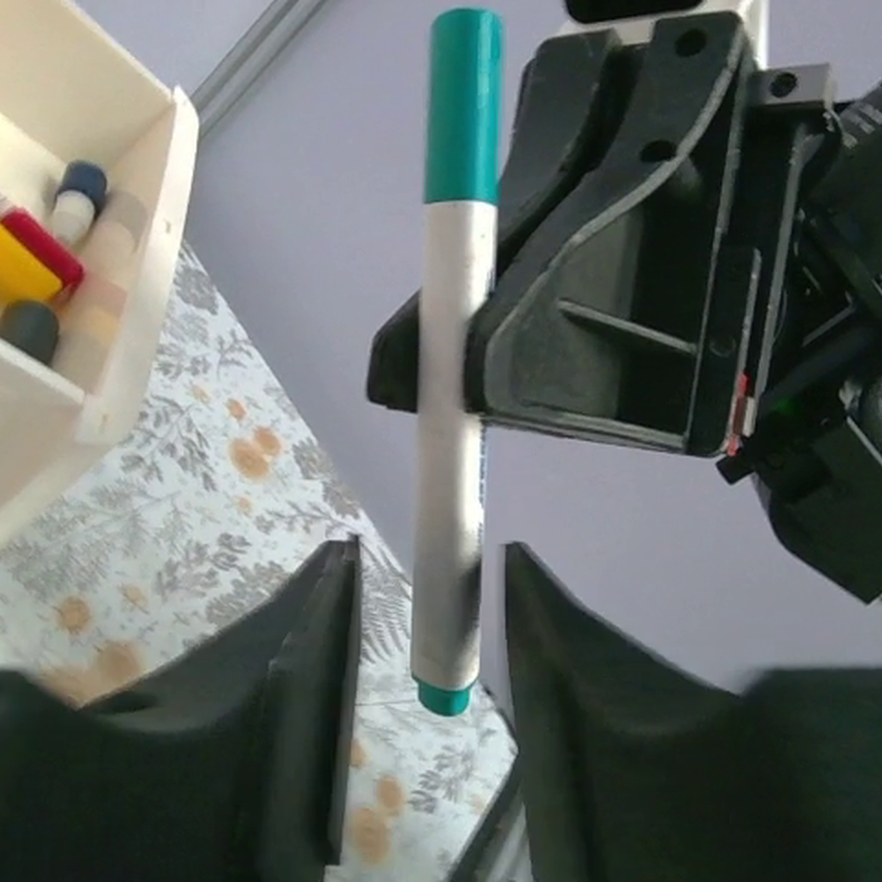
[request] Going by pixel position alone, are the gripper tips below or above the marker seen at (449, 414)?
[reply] In the picture, the gripper tips are below the marker seen at (449, 414).
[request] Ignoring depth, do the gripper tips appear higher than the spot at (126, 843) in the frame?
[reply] Yes.
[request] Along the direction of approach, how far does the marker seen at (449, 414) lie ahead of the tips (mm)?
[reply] 8 millimetres more.
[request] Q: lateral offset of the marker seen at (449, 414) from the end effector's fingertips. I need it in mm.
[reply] Best guess: 4 millimetres to the right.
